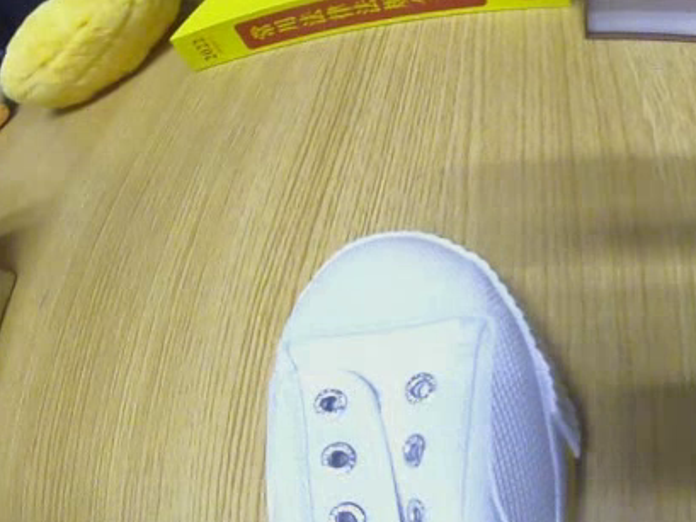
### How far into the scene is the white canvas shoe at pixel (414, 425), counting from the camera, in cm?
The camera is 12.8 centimeters from the white canvas shoe at pixel (414, 425).

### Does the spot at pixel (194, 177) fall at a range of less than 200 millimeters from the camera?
no

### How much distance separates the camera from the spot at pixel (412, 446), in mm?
That's 126 millimeters.

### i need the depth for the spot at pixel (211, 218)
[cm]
Estimated at 28.0 centimeters.

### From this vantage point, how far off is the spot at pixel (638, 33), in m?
0.241 meters or so.

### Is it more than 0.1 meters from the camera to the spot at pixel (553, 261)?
yes

